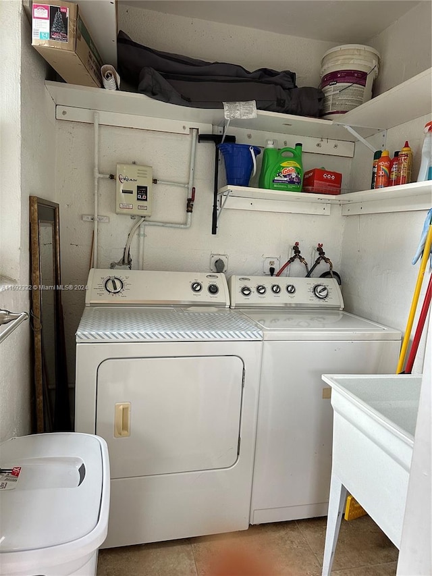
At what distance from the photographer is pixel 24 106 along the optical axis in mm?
1479

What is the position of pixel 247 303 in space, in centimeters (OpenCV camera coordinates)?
(18, 9, 224)

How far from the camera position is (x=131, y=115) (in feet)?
7.13

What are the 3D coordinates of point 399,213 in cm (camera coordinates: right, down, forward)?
(95, -39, 206)

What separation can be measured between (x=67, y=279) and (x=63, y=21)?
48.8 inches

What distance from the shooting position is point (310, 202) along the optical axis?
246 cm

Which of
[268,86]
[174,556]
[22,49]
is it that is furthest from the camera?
[268,86]

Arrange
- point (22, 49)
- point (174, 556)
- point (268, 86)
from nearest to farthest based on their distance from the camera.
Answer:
point (22, 49) < point (174, 556) < point (268, 86)

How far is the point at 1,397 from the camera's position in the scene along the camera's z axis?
1.29m

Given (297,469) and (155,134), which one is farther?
(155,134)

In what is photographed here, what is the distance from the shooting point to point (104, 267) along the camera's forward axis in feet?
7.41

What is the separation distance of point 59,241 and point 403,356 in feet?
5.82

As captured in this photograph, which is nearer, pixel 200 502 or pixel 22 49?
pixel 22 49

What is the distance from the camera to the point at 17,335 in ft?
4.88

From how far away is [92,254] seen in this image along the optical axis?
2217 mm

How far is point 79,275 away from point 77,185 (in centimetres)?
49

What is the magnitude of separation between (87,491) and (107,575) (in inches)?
31.6

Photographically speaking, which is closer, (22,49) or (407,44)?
(22,49)

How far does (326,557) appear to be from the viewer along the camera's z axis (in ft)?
5.08

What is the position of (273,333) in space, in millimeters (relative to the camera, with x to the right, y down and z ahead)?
(254, 199, 1762)

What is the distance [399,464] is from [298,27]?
2.29 m

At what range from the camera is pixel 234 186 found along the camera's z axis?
6.88ft

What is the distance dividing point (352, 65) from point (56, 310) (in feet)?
6.57
